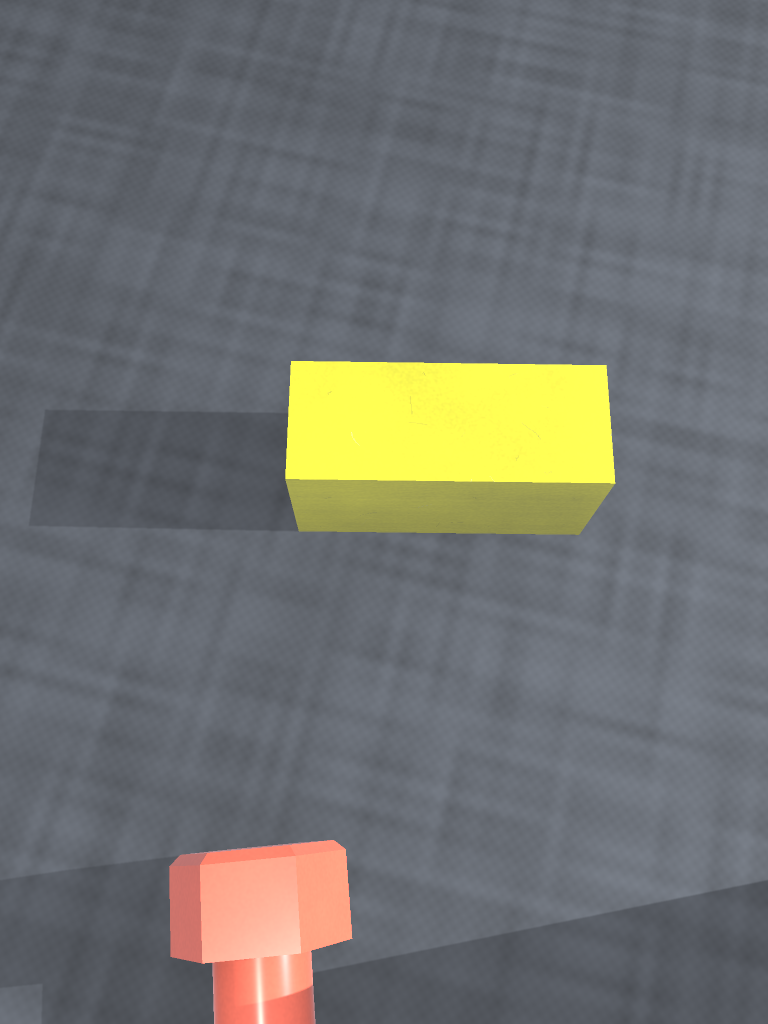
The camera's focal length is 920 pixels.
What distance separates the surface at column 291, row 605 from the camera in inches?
8.7
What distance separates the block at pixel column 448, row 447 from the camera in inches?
7.7
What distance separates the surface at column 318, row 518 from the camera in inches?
8.6
